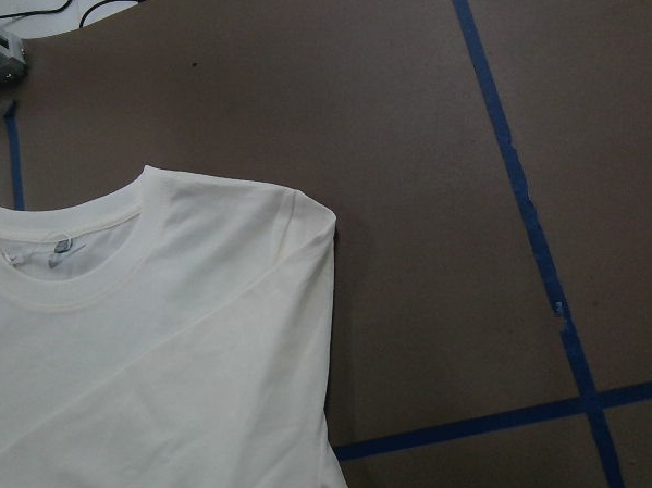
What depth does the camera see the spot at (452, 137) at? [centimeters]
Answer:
about 35.7 cm
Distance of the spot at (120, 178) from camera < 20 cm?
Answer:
no
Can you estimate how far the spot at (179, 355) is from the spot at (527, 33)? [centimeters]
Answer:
about 34.8 cm
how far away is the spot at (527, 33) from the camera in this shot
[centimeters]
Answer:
about 35.5 cm
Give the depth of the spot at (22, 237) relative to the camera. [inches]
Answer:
about 17.1 in
